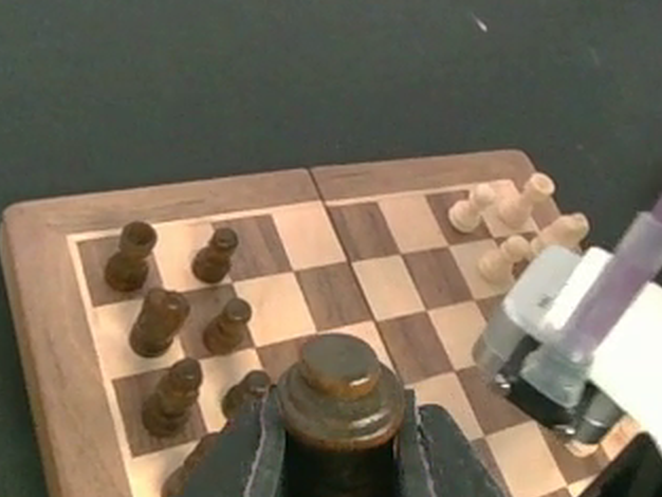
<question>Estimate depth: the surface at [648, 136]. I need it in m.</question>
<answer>approximately 0.575 meters</answer>
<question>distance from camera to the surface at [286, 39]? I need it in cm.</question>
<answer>approximately 48.9 centimeters</answer>
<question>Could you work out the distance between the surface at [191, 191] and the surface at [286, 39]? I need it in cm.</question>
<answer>approximately 15.6 centimeters</answer>
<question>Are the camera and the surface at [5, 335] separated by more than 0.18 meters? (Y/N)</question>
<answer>Y</answer>
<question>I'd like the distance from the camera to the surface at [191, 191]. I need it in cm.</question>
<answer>approximately 37.4 centimeters</answer>
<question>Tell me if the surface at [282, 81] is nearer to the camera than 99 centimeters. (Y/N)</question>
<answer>Y</answer>
